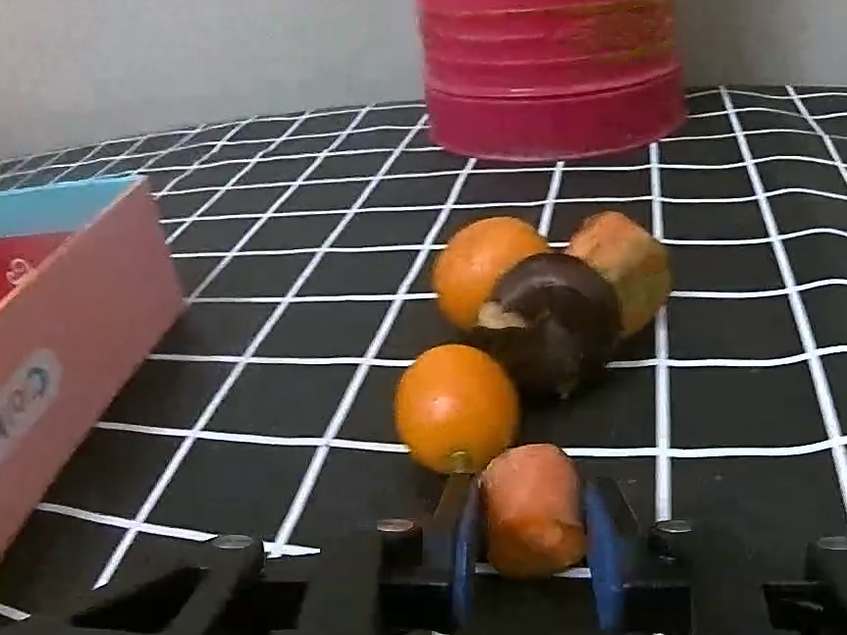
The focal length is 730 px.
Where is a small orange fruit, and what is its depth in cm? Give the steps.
Pixel: (454, 408)
Opposite edges: (395, 409), (518, 409)
Size in pixels = 518 - 395 = 123 px
Actual size ≈ 3.1 cm
Depth = focal length · actual size / size in pixels = 730 · 3.1 / 123 = 18.4 cm
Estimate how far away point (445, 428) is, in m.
0.172
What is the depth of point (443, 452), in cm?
17.3
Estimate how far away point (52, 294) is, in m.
0.187
